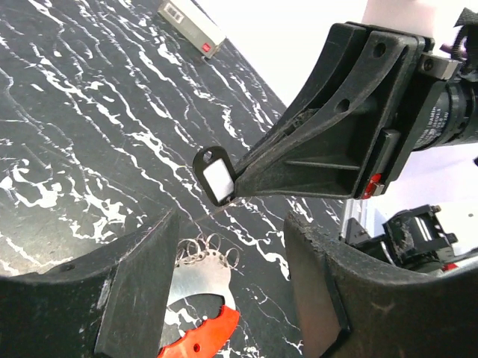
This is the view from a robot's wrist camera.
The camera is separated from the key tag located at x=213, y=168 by 167 millimeters.
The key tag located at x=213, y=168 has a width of 22 millimeters.
